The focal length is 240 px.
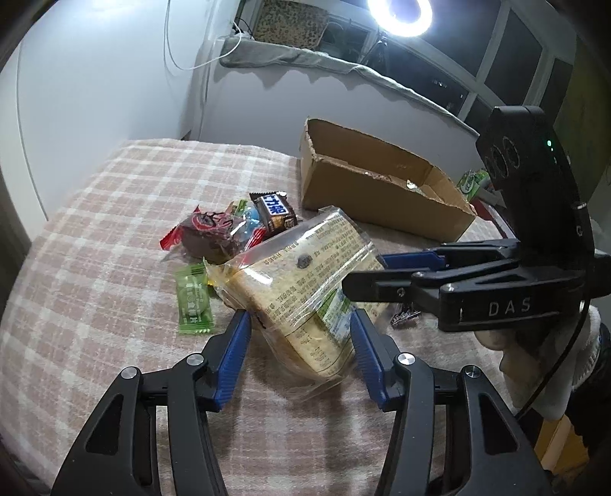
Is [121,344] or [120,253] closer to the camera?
[121,344]

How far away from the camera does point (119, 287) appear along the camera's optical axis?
136mm

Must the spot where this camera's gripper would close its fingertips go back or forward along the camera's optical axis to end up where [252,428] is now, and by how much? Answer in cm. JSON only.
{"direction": "back", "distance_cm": 2.6}

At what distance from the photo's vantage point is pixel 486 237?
387 mm

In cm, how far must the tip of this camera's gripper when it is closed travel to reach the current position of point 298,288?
1.6

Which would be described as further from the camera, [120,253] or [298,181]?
[298,181]

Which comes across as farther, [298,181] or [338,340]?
[298,181]

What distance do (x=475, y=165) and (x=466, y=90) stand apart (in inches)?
37.76

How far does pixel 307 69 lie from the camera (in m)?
0.536

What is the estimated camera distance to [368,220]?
0.886 ft

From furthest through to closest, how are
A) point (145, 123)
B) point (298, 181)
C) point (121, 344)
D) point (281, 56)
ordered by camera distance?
point (281, 56) → point (145, 123) → point (298, 181) → point (121, 344)

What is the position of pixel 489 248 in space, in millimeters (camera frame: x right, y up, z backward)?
(132, 4, -126)

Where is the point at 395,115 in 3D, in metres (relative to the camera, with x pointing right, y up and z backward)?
(0.316, 0.470, -0.645)

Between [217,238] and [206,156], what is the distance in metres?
0.189

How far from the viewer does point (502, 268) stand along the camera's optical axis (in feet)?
0.269

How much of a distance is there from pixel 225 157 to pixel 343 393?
12.08 inches

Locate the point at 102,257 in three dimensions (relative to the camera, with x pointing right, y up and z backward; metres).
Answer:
(-0.167, -0.003, -0.145)

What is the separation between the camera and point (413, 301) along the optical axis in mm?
107

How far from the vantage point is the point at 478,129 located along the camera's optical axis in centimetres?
128.2

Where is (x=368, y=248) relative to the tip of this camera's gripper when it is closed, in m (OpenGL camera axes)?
(0.050, 0.039, -0.038)

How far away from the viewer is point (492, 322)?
0.068 m

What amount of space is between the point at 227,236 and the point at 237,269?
0.054 meters

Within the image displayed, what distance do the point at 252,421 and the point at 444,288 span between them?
12.1 centimetres

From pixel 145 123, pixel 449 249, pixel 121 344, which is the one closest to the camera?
pixel 121 344

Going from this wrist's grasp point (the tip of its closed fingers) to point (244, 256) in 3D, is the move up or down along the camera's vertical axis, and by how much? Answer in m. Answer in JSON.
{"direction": "up", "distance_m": 0.034}

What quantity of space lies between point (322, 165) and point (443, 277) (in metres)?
0.162

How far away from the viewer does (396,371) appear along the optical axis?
0.232ft
